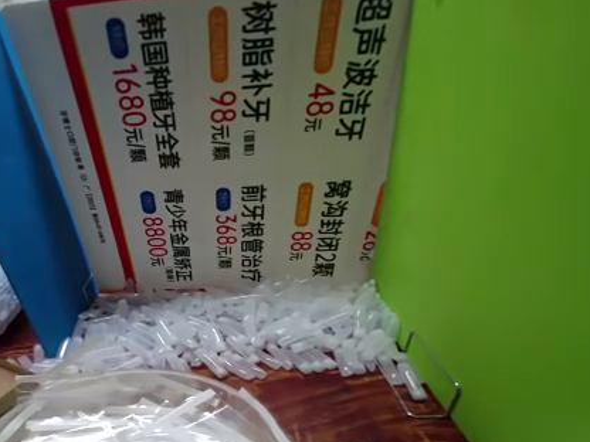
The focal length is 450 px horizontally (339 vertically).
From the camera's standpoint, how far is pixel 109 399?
50.8 centimetres

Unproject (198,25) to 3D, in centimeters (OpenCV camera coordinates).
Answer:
(-12.6, -30.0, 63.3)

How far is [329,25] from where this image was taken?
65.9 cm

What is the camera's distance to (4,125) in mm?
561

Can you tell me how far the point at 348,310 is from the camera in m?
0.771

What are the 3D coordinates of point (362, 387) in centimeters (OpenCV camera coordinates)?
(10.1, 31.2, 63.3)

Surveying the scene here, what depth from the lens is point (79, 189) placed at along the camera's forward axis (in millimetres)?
719

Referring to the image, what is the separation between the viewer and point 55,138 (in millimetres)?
673

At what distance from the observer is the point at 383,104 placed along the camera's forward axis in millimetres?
720

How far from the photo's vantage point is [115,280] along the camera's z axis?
0.830 metres

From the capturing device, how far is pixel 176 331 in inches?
27.18
